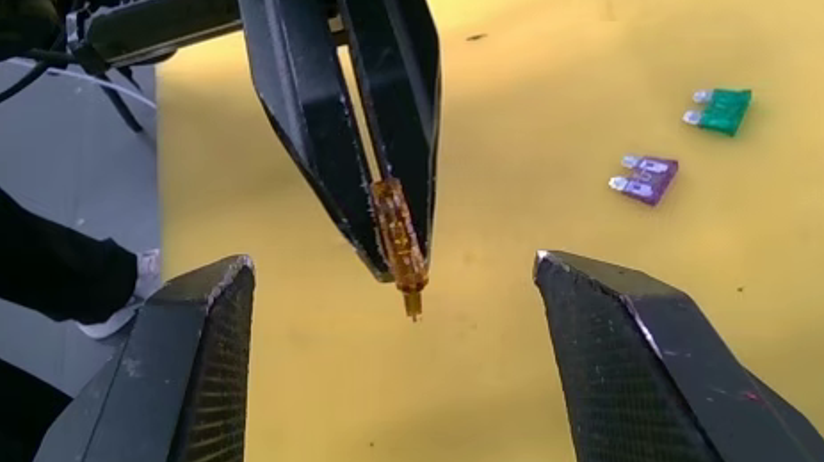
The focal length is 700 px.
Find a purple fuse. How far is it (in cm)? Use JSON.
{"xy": [648, 178], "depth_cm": 24.4}
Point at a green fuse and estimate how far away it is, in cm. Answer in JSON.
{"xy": [721, 111], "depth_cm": 24.8}
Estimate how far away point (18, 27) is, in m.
0.280
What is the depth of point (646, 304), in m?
0.073
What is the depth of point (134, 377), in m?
0.066
